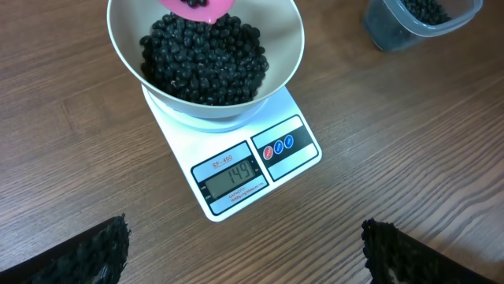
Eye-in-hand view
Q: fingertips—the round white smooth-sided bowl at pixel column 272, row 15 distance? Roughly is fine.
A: 10 inches.
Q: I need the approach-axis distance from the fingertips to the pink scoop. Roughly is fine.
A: 6 inches.
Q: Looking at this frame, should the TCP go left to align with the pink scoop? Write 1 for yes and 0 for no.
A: 1
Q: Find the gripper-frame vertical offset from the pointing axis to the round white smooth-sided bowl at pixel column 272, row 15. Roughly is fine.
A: 3 inches up.
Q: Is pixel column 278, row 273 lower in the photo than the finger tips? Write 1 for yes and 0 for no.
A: 1.
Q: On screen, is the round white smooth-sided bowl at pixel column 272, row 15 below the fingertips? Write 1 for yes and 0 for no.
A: 0.
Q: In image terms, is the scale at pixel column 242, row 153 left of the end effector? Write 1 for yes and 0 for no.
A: 1
